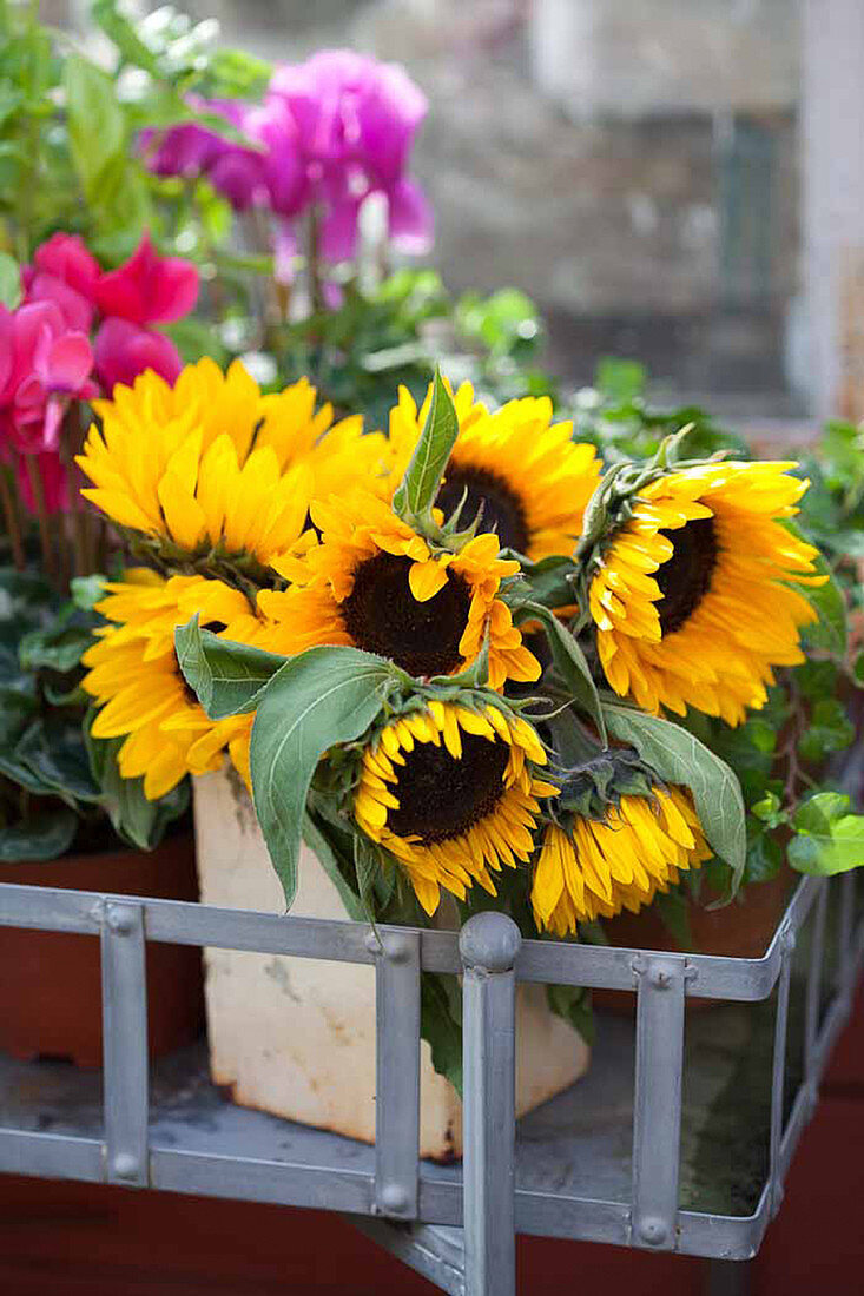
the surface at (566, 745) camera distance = 37.3 inches
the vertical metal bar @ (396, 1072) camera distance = 37.6 inches
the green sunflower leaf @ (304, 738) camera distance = 34.5 inches
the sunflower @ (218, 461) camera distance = 38.5 inches
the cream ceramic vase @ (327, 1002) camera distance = 41.5 inches
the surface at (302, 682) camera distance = 35.3 inches
